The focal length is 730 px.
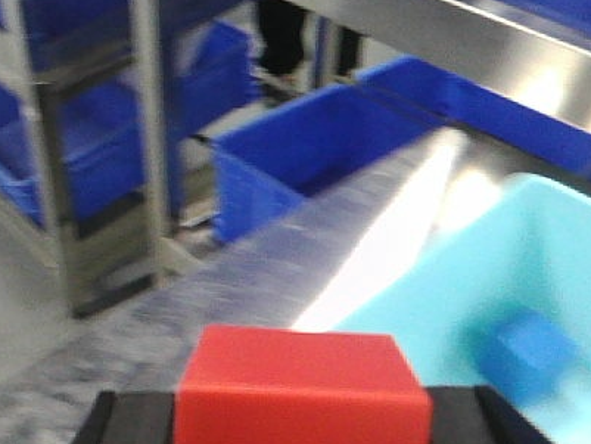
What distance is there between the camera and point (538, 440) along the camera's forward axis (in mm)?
97

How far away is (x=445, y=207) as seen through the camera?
51.6 cm

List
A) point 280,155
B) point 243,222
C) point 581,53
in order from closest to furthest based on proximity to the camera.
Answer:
point 581,53
point 243,222
point 280,155

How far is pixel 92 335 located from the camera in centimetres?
41.0

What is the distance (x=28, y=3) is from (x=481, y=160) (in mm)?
780

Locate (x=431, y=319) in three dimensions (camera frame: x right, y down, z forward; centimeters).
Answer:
(7.2, 5.2, 38.5)

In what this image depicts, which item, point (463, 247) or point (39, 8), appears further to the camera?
point (39, 8)

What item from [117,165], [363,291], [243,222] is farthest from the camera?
[117,165]

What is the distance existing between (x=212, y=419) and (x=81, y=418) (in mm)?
290

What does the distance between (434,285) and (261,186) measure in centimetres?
64.9

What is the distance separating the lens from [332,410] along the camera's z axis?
93 millimetres

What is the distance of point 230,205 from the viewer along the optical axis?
1.131m

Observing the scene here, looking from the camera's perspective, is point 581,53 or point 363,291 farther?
point 581,53

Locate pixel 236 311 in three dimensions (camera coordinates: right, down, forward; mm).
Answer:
(-35, 53, 425)

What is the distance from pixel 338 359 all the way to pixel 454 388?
0.064 ft

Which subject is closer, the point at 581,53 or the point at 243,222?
the point at 581,53

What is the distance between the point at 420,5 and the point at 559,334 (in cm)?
28.0

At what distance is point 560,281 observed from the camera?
419mm

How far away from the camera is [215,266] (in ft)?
1.510

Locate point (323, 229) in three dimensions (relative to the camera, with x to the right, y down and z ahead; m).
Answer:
(0.019, 0.005, 0.484)

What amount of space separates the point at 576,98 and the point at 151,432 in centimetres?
47.9

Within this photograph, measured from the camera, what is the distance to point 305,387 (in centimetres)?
9.3

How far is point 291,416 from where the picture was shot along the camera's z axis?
0.094m
